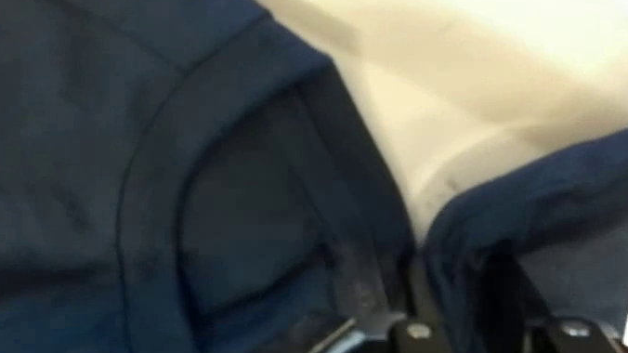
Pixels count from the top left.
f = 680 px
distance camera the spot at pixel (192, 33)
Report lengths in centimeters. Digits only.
14.0
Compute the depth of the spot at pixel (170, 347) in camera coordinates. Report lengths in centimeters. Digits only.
15.3
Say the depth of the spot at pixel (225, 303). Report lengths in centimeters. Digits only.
15.5
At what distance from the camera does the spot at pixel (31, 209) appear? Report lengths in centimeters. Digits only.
14.6
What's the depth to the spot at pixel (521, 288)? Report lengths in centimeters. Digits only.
14.6
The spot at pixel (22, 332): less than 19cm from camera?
yes
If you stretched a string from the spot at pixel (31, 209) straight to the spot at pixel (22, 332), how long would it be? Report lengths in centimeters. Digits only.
2.8
